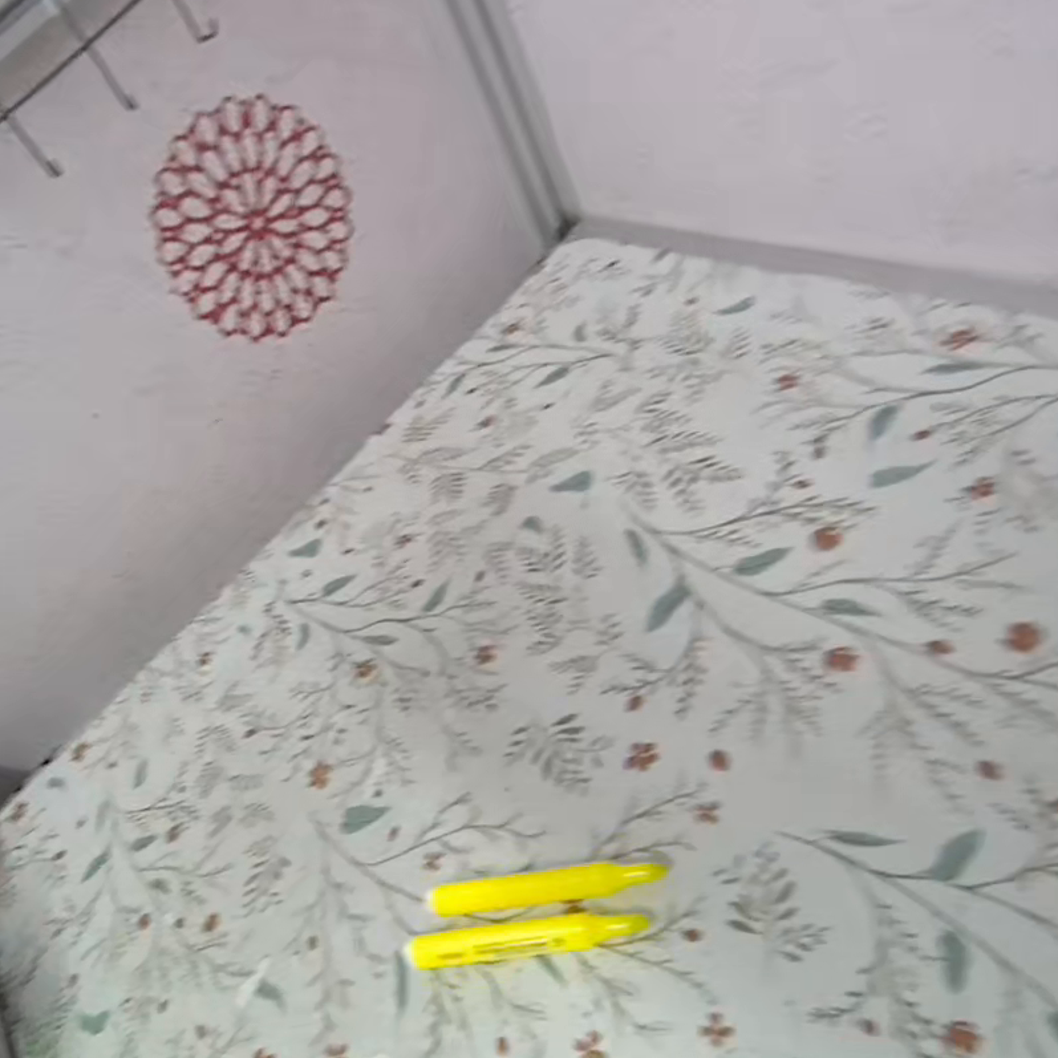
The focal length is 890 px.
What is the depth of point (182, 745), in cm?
65.6
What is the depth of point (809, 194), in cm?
62.3
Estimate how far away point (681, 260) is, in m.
0.694
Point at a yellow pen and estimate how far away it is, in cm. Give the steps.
Location: (600, 879)
Edge pixels: (429, 903), (668, 870)
Size in the image = √((668 − 429)² + (903 − 870)²) = 241 px
Physical size ≈ 12.0 cm
Depth = focal length × physical size ÷ size in the image = 890 × 12.0 ÷ 241 = 44.3 cm
